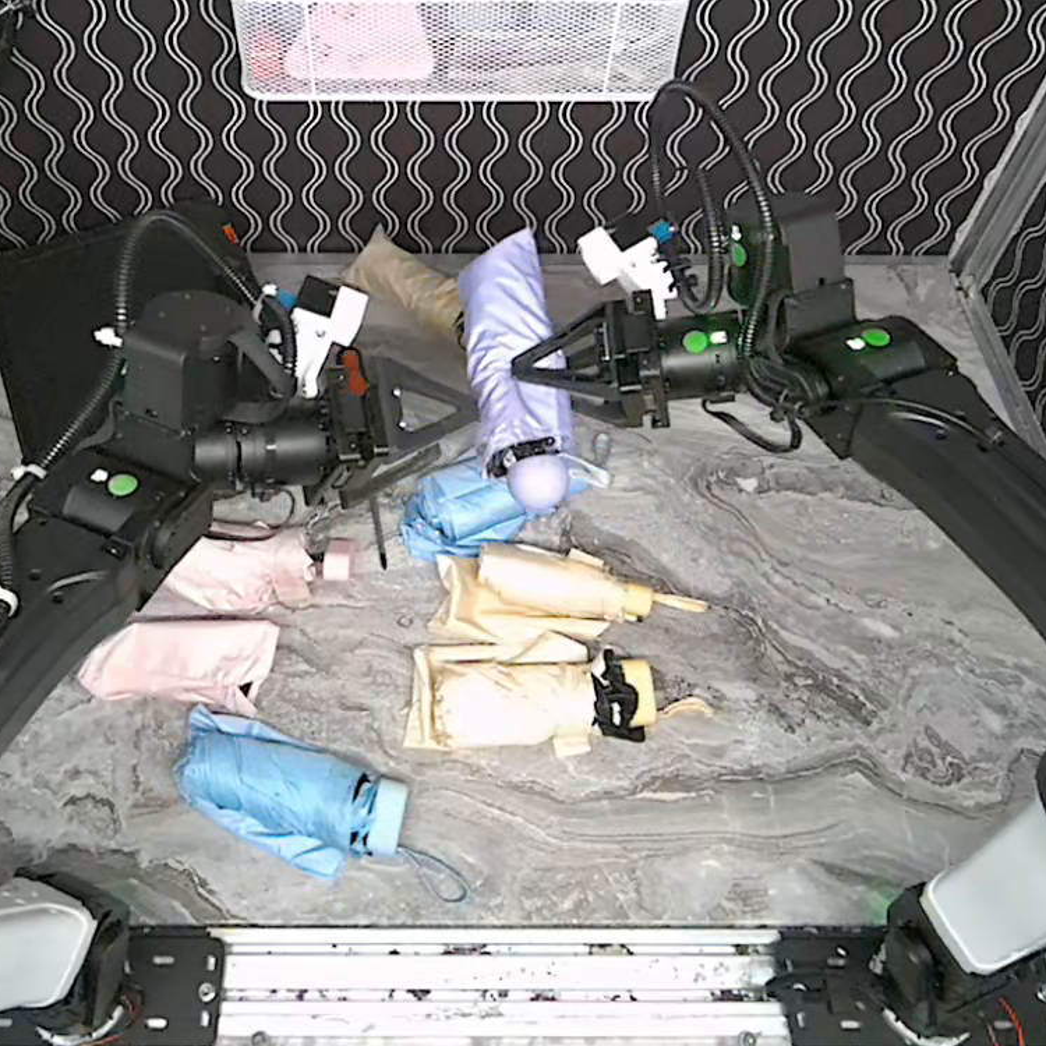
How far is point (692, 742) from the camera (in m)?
0.880
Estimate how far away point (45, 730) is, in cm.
88.5
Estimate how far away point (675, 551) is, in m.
0.996
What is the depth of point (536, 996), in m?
0.772
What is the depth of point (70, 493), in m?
0.566
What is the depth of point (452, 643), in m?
0.928
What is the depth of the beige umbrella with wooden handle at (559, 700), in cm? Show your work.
Endpoints: (559, 643), (559, 758)
True size ≈ 9.3 cm
Size in pixels = 758 − 643 = 115 px
Focal length ≈ 1040 px
Depth = focal length × true size / size in pixels = 1040 × 9.3 / 115 = 84.1 cm
